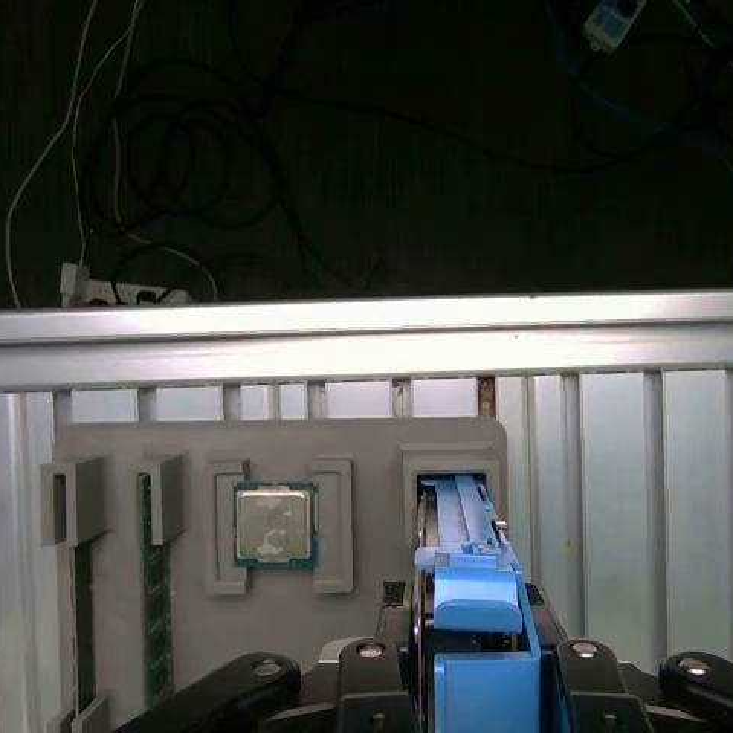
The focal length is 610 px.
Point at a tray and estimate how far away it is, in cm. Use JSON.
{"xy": [358, 475], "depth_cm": 27.6}
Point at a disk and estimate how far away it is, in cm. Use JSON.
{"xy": [461, 513], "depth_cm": 19.5}
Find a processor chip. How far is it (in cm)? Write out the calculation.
Location: (275, 526)
Opposite edges: (234, 525), (316, 525)
Size in the image = 316 - 234 = 82 px
True size ≈ 3.6 cm
Distance from the camera = focal length · true size / size in the image = 610 · 3.6 / 82 = 26.8 cm
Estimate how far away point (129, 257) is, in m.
1.114
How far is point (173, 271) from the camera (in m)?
1.114
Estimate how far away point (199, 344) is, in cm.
28.4
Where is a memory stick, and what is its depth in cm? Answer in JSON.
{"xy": [151, 579], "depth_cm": 25.7}
